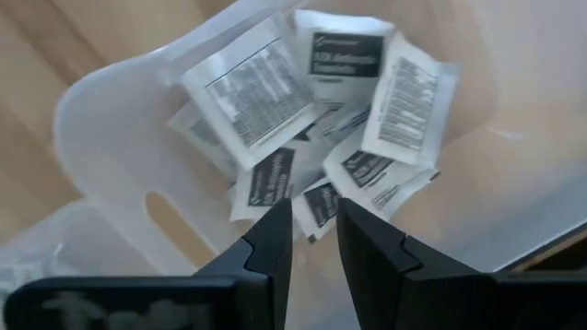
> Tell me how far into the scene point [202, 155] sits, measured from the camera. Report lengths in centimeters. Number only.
17.3
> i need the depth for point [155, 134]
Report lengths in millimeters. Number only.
167
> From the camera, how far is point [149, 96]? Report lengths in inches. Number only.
6.3
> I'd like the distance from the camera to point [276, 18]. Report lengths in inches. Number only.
5.6
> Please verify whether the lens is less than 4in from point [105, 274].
No
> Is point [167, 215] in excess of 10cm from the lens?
Yes
